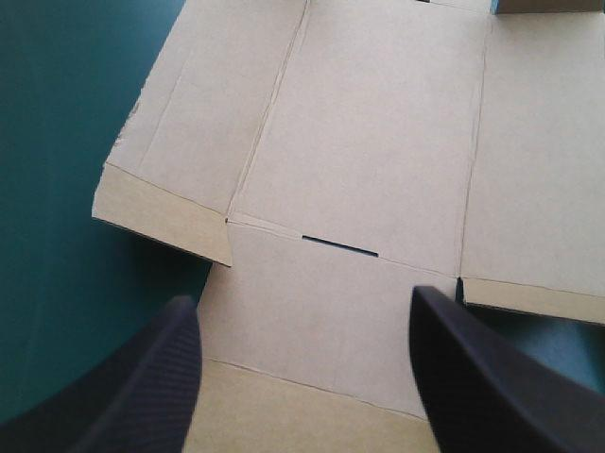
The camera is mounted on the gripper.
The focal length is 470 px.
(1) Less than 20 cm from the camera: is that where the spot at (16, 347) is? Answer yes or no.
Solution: no
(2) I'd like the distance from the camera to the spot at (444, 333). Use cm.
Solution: Maybe 9.4 cm.
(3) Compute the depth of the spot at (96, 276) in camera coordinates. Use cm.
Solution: Roughly 34.7 cm from the viewpoint.
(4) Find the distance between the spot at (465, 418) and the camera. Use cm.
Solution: I'd estimate 8.7 cm.
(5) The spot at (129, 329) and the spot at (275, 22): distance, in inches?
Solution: My estimate is 12.2 in.
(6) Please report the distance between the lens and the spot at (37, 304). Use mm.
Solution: I'd say 338 mm.
